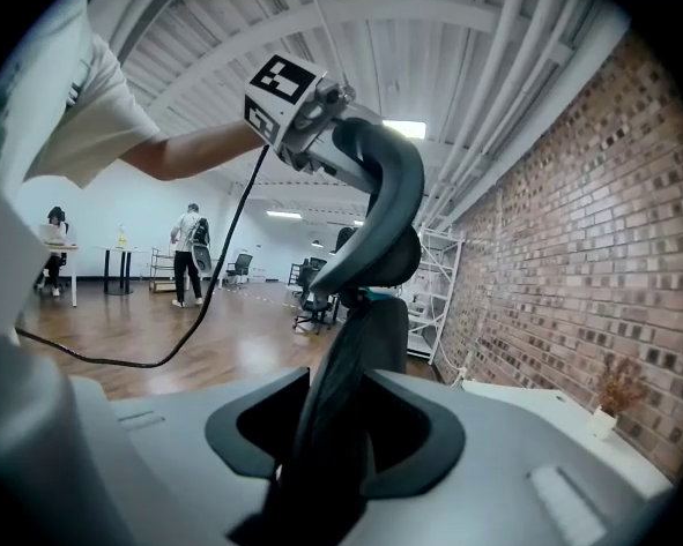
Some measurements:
| depth of the spot at (446, 241) | 2.49 m |
| the spot at (465, 159) depth estimate | 1.50 m |
| estimated depth of the spot at (320, 313) | 3.43 m |
| the spot at (227, 226) distance from lens | 4.42 m |
| distant one of the spot at (255, 185), the spot at (338, 313) | the spot at (255, 185) |
| camera-to-spot at (424, 311) distance | 3.02 m |
| the spot at (255, 185) distance from the spot at (338, 313) | 4.21 m |
| distance between the spot at (465, 159) and the spot at (320, 313) | 3.33 m |
